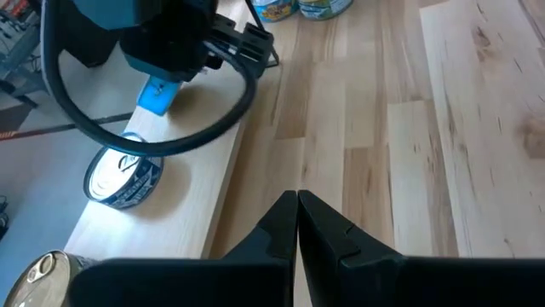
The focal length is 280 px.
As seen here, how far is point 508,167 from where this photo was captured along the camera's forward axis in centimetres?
21.9

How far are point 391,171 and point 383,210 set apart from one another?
0.038 metres

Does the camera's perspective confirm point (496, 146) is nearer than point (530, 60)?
Yes

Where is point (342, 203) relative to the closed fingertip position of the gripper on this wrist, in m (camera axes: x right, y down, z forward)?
(0.054, 0.026, 0.151)

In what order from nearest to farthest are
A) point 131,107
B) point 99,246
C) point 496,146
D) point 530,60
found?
1. point 496,146
2. point 530,60
3. point 99,246
4. point 131,107

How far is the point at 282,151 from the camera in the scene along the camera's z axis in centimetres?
31.9

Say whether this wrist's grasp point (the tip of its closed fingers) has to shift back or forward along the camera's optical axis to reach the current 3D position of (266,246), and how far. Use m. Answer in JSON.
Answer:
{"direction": "back", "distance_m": 0.047}

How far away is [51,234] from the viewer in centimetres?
188.0

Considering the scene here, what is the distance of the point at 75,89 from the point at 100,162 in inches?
130.97

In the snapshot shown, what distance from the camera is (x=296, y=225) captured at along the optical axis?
0.250 ft

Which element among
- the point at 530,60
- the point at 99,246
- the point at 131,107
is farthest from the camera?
the point at 131,107

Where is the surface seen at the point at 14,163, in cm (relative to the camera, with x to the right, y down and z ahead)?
(-252.1, 7.0, 265.3)

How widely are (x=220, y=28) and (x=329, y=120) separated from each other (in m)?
0.149

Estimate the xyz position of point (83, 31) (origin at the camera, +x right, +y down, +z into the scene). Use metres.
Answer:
(-1.931, -1.251, 2.754)

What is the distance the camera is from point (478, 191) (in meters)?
0.219

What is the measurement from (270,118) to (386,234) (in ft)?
0.631

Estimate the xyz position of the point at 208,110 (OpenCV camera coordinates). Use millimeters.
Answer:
(-81, -56, 340)

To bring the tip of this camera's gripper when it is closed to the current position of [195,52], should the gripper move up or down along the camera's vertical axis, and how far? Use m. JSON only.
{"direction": "up", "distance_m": 0.102}

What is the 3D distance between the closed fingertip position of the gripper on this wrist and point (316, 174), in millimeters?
180

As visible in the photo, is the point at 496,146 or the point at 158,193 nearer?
the point at 496,146

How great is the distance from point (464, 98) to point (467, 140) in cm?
4.6

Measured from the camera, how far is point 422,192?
0.236 m

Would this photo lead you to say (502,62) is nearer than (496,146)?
No

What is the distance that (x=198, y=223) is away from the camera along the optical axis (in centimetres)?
26.2

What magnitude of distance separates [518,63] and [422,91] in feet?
0.272

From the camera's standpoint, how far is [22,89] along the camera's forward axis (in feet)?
9.701

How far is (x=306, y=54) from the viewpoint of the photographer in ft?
1.258
